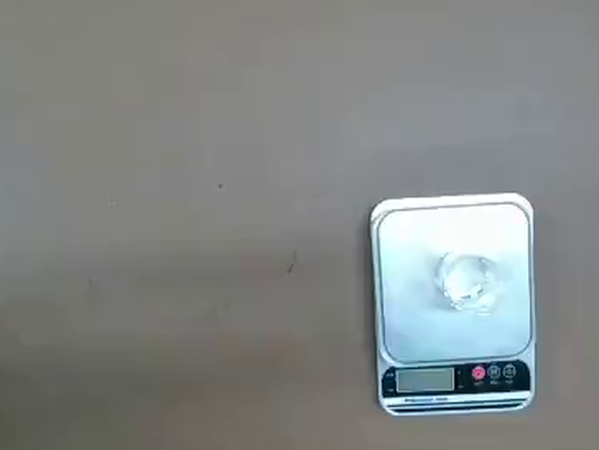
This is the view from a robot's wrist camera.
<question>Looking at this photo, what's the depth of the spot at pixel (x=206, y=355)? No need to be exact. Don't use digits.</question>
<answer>Six hundred thirteen millimetres</answer>
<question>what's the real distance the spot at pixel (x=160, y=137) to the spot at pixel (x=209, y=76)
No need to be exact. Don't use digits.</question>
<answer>Seventy-two millimetres</answer>
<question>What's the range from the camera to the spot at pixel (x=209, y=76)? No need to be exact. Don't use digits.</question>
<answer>Six hundred millimetres</answer>
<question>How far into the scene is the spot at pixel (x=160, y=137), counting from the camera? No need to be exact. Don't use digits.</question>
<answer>Six hundred seven millimetres</answer>
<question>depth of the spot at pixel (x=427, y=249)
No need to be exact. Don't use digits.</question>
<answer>Five hundred sixty millimetres</answer>
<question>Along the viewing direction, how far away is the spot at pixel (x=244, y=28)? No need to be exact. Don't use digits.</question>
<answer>Five hundred ninety-five millimetres</answer>
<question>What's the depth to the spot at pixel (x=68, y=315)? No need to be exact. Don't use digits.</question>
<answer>Six hundred twenty-three millimetres</answer>
